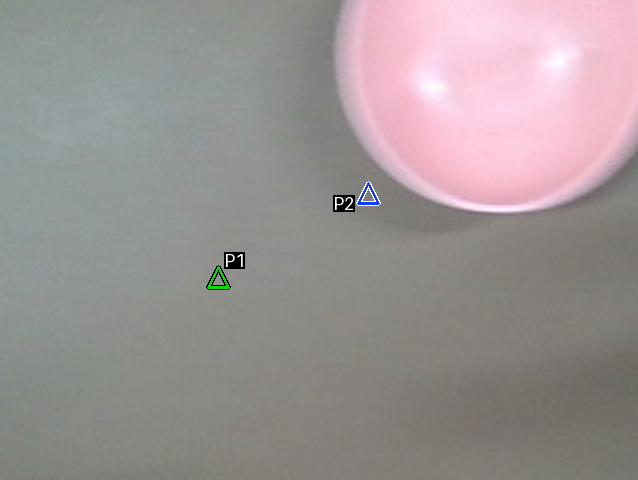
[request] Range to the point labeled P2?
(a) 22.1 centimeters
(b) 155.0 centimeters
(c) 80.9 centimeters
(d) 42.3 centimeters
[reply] (d) 42.3 centimeters
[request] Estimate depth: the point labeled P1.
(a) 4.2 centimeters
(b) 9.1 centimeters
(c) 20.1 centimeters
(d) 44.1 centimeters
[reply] (d) 44.1 centimeters
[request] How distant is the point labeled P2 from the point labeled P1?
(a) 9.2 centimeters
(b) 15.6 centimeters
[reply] (a) 9.2 centimeters
